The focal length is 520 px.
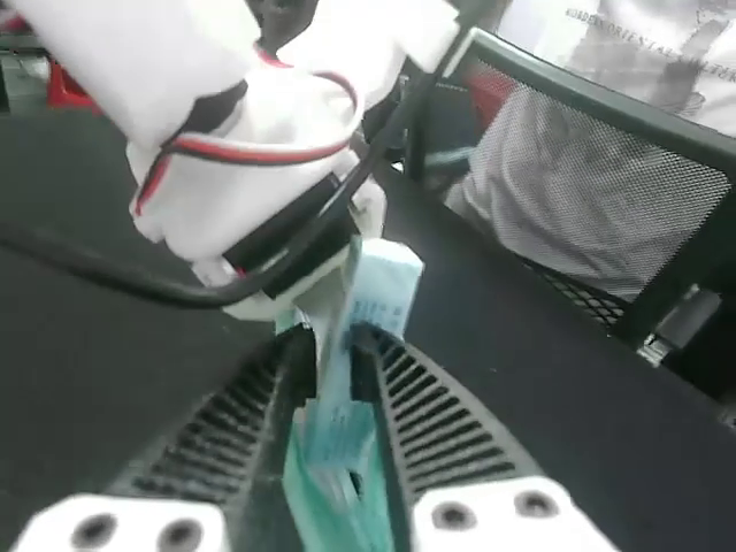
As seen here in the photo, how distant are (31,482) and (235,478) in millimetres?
261

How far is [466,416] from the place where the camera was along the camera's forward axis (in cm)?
9.9

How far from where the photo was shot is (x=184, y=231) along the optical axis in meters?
0.119

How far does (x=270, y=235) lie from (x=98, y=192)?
1.389ft

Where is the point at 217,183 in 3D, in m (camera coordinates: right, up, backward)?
(-0.031, 0.019, -0.114)

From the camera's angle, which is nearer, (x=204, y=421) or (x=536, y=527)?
(x=536, y=527)

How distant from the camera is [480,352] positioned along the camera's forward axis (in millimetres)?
427

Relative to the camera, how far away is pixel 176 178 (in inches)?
4.50

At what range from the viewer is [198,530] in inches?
2.86

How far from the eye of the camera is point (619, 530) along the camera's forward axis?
33.1cm

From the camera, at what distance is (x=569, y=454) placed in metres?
0.368

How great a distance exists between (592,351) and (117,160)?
1.606 ft

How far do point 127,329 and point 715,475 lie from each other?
440 millimetres

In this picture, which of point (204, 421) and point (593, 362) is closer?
point (204, 421)

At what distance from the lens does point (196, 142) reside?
10.4cm

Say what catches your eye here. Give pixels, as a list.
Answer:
- mesh chair (597, 196)

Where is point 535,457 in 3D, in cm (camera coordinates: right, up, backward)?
(11.9, -13.0, -36.0)

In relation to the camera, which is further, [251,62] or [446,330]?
[446,330]
